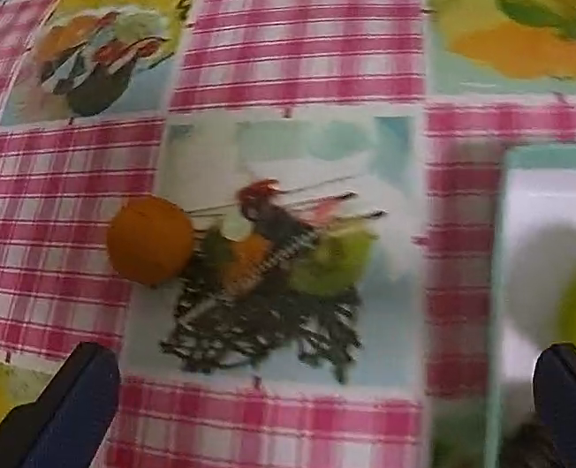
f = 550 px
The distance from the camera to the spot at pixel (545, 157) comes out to 17.9 centimeters.
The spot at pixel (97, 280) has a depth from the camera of 23.4 centimeters.
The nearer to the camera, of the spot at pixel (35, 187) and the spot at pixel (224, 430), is the spot at pixel (224, 430).
